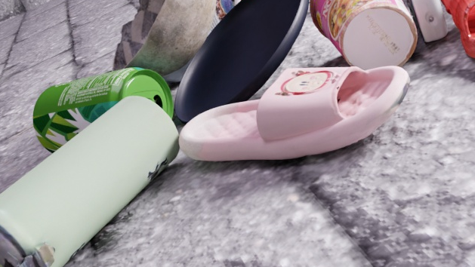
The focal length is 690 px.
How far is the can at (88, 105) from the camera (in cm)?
75.4
